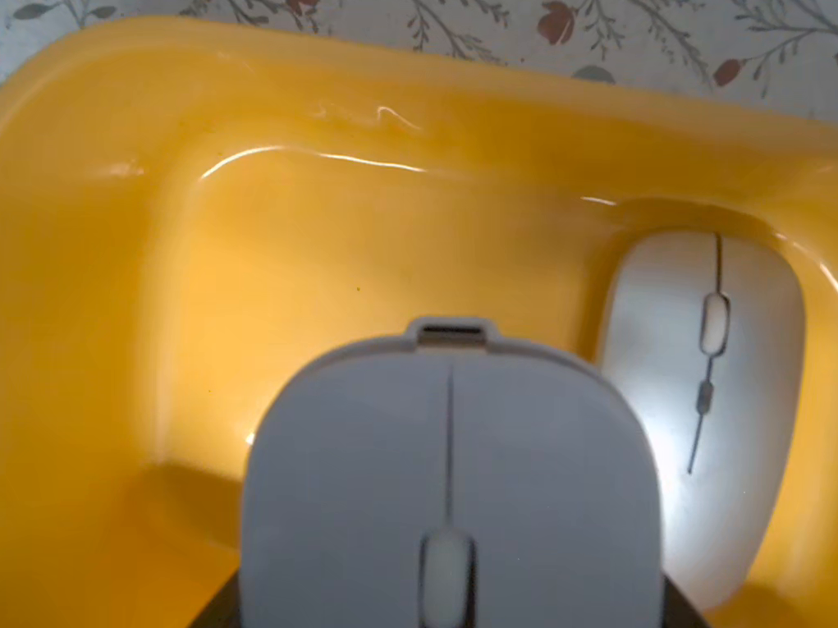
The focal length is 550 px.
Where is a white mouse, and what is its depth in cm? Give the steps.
Location: (454, 583)
Endpoints: (241, 547), (659, 547)
Size in pixels = 659 - 241 = 418 px
Real size ≈ 5.3 cm
Distance from the camera = focal length * real size / size in pixels = 550 * 5.3 / 418 = 7.0 cm
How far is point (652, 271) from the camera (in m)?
0.152
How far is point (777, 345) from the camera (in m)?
0.153
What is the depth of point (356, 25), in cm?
17.0
